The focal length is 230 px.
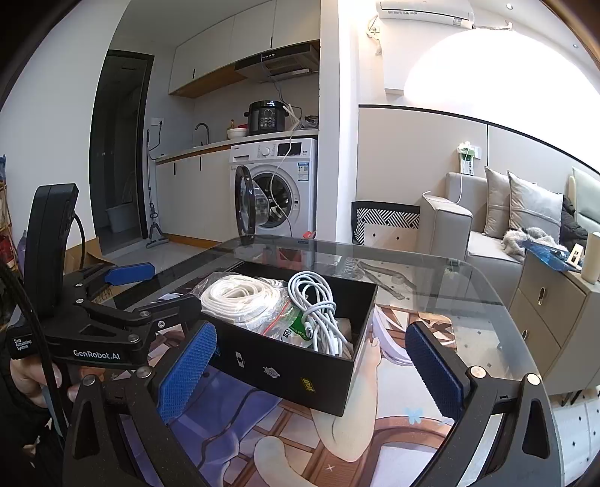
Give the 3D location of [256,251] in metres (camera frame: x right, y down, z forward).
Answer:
(-0.138, -0.021, 0.569)

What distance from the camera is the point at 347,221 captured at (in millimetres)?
1601

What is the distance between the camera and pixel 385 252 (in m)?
0.571

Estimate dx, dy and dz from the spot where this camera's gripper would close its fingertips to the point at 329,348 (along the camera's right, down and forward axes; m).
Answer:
(0.013, 0.031, 0.038)

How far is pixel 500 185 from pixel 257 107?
66.86 inches

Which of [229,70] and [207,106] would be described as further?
[207,106]

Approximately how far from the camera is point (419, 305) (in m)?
0.339

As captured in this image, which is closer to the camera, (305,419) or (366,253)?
(305,419)

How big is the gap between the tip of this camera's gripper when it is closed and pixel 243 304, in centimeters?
9.6

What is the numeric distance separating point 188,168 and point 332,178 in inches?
52.21

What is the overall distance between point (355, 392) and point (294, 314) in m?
0.096

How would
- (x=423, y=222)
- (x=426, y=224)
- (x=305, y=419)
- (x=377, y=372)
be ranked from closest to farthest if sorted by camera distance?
(x=305, y=419) → (x=377, y=372) → (x=426, y=224) → (x=423, y=222)

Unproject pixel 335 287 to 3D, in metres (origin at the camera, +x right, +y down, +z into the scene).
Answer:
(0.027, 0.031, 0.254)

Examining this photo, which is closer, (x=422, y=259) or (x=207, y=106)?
(x=422, y=259)

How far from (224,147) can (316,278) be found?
1.651m

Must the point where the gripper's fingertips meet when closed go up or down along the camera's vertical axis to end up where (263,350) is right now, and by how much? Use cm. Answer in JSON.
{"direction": "down", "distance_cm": 3.3}

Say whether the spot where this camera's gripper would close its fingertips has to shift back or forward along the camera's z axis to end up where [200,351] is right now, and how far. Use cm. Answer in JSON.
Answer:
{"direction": "back", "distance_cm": 4.2}

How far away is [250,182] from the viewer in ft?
3.541

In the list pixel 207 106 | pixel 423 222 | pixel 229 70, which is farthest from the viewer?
pixel 207 106

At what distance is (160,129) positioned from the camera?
1.753 metres

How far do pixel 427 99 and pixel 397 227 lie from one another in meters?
1.083

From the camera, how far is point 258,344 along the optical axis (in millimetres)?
163

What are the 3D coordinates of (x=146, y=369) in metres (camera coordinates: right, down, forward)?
(-0.060, 0.040, 0.061)

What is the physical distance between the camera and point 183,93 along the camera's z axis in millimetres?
1754

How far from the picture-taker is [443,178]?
56.26 inches

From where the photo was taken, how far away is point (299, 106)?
4.869 ft

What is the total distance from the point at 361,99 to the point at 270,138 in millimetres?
845
